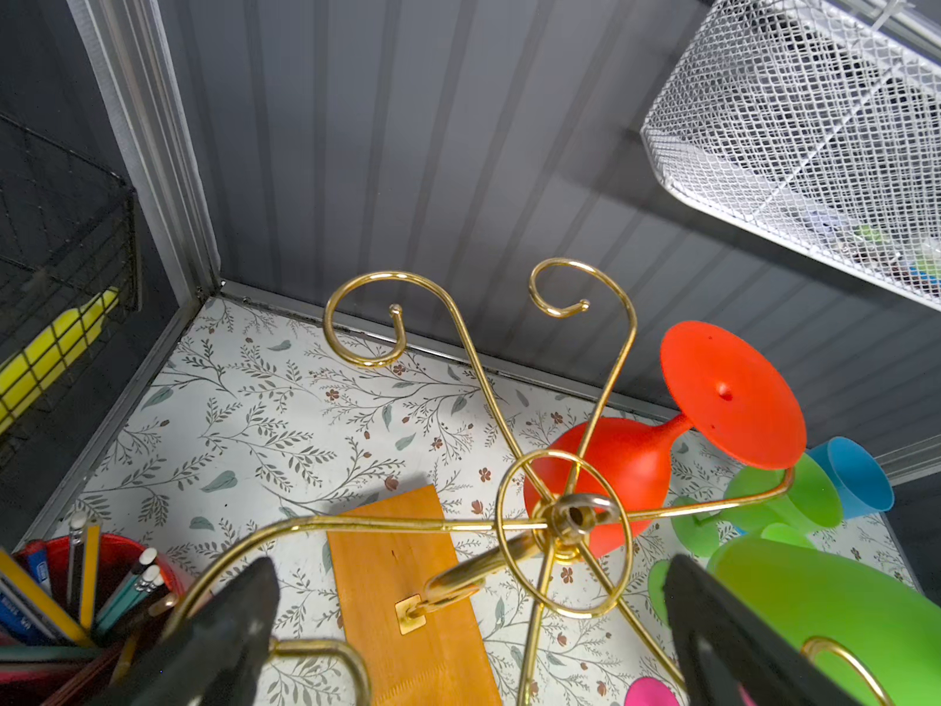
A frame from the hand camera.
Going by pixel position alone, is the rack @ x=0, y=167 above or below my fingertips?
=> Above.
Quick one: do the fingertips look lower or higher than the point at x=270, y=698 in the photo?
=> Higher.
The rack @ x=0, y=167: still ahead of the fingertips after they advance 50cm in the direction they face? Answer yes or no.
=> No.
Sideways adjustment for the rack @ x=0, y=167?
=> Left 32.7cm.
